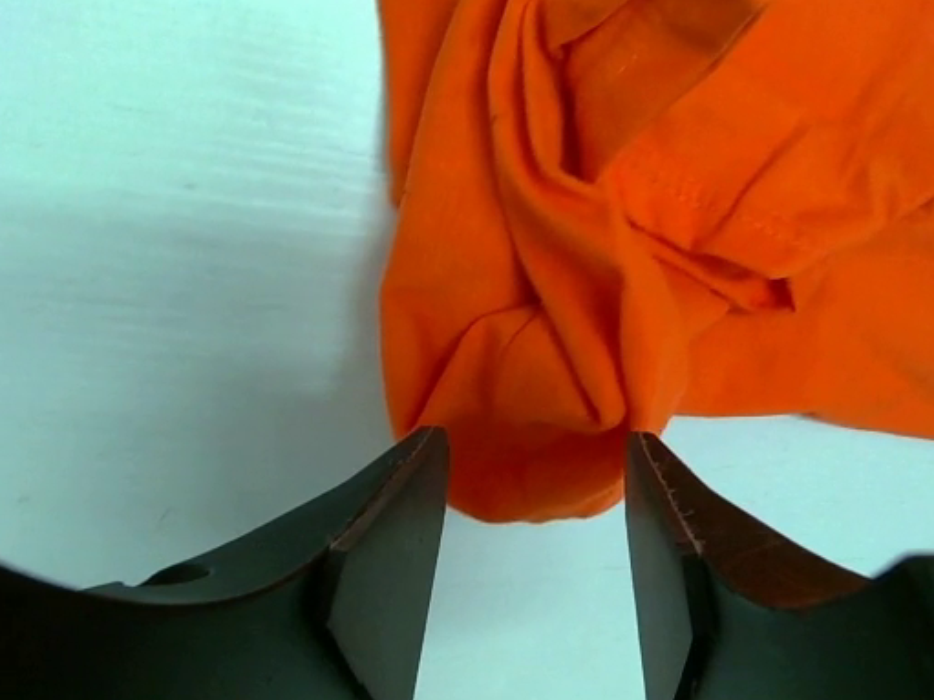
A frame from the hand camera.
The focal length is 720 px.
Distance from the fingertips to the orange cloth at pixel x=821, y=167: 0.129 meters.
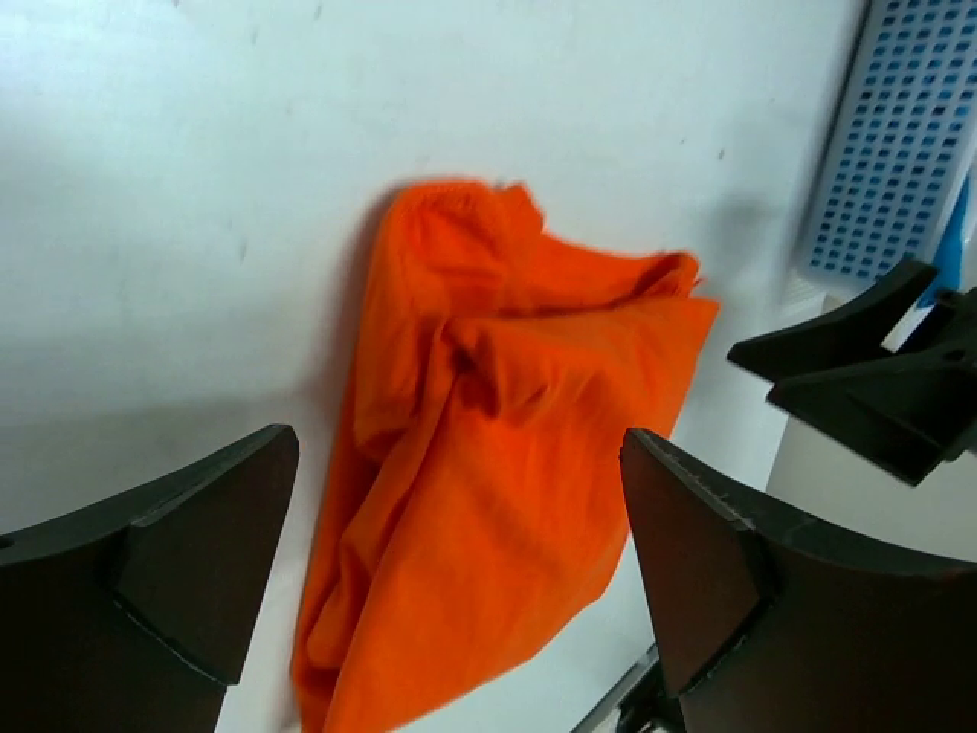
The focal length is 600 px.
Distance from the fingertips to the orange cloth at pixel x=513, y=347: 0.053 meters.
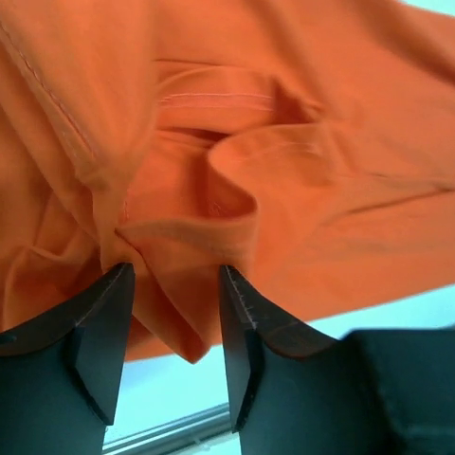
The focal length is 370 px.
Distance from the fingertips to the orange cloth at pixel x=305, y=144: 0.107 meters.
